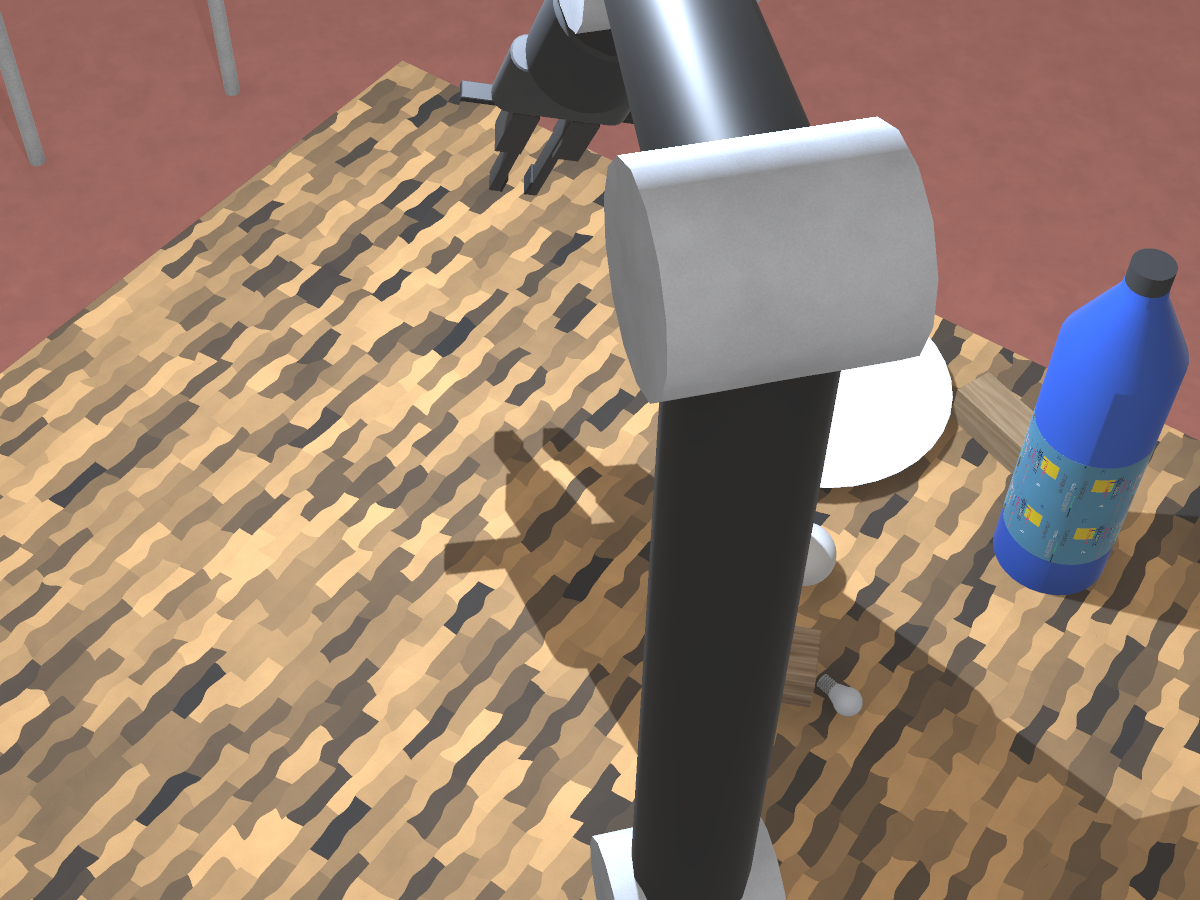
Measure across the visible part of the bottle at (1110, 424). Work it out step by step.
Real size ≈ 8.5 cm
Edge pixels: (1037, 400), (1157, 440)
Size in the image = √((1157 - 1037)² + (440 - 400)²) = 126 px
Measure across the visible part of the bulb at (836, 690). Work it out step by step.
Real size ≈ 3.7 cm
Edge pixels: (822, 676), (857, 711)
Size in the image = √((857 - 822)² + (711 - 676)²) = 49 px
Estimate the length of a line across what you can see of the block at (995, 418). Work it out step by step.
Real size ≈ 4.9 cm
Edge pixels: (976, 440), (1016, 396)
Size in the image = √((1016 - 976)² + (440 - 396)²) = 59 px
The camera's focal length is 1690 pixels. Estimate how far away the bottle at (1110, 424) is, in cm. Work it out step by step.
Distance from the camera = focal length × real size / size in the image = 1690 × 8.5 / 126 = 114.0 cm
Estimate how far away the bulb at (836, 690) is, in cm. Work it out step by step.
Distance from the camera = focal length × real size / size in the image = 1690 × 3.7 / 49 = 127.6 cm
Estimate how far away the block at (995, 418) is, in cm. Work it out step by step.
Distance from the camera = focal length × real size / size in the image = 1690 × 4.9 / 59 = 140.4 cm
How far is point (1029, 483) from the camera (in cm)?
124.5
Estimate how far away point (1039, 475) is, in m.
1.229
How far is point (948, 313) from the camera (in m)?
2.825
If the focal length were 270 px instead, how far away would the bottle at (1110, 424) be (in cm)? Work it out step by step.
Distance from the camera = focal length × real size / size in the image = 270 × 8.5 / 126 = 18.2 cm
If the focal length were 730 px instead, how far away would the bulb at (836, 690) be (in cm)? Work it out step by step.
Distance from the camera = focal length × real size / size in the image = 730 × 3.7 / 49 = 55.1 cm
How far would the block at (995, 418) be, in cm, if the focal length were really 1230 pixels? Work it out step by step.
Distance from the camera = focal length × real size / size in the image = 1230 × 4.9 / 59 = 102.2 cm
